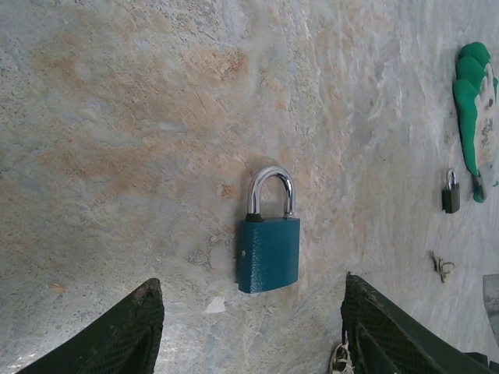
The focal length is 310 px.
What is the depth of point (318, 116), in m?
0.194
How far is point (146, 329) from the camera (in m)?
0.081
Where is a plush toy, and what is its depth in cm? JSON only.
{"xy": [475, 86], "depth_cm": 36.2}
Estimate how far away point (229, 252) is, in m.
0.151
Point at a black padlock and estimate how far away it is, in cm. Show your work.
Pixel: (451, 199)
Endpoints: (451, 168), (451, 213)
Size in pixels = 213 - 168 = 45 px
Physical size ~ 5.3 cm
Distance from the camera = focal length * physical size / size in pixels = 310 * 5.3 / 45 = 36.5 cm
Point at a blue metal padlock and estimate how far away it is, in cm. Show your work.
Pixel: (269, 241)
Endpoints: (267, 290), (271, 166)
Size in pixels = sqrt((271 - 267)**2 + (290 - 166)**2) = 124 px
Physical size ~ 6.2 cm
Distance from the camera = focal length * physical size / size in pixels = 310 * 6.2 / 124 = 15.5 cm
